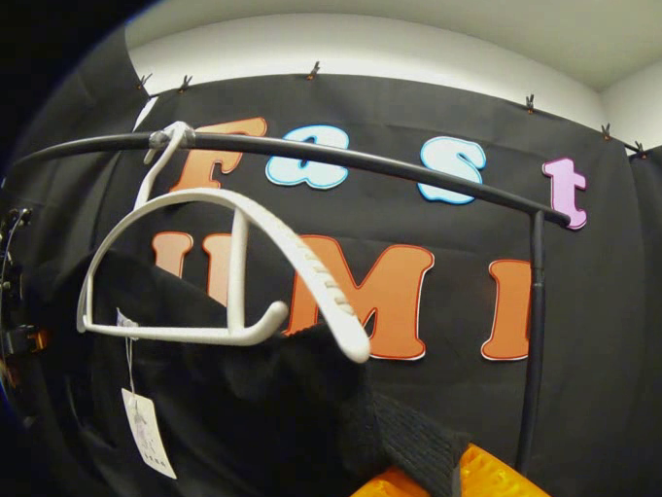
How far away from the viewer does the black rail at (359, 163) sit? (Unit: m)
0.276 m
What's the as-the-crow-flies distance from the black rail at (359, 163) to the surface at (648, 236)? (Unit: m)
1.192 m
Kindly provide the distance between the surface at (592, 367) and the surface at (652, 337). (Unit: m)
0.309 m
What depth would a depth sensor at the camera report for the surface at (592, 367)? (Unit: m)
0.636 m
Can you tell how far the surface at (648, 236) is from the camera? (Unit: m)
0.696 m
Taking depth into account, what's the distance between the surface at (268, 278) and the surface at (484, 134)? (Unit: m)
0.848 m
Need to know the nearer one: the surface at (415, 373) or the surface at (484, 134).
the surface at (415, 373)
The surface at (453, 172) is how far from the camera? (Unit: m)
0.863 m
